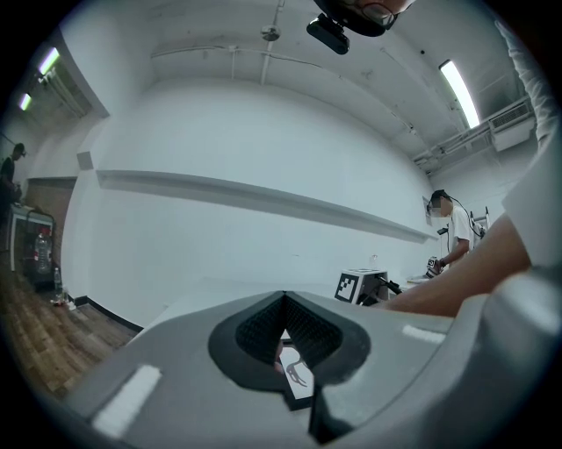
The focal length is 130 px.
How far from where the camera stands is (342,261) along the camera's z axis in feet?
3.969

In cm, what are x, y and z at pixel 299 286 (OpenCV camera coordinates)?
(13.3, 52.1, 104.7)

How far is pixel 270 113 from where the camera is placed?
112.0 centimetres

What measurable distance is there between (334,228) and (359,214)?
34.1 centimetres

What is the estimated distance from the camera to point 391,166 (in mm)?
1561

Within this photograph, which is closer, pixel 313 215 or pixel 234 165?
pixel 234 165

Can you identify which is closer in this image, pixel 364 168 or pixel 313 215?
pixel 313 215

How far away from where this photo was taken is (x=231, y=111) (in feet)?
3.307

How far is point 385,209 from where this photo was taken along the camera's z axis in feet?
4.418

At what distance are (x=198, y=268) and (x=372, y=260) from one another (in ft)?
5.649

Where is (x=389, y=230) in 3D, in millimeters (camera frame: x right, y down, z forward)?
(1400, 75, 1473)

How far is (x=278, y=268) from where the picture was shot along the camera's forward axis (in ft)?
3.426

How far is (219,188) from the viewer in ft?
3.291

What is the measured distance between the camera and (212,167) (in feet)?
2.926

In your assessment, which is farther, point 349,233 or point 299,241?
point 349,233

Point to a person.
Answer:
[452, 232]

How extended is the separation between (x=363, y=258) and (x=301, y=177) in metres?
1.064

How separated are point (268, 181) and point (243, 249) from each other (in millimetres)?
567
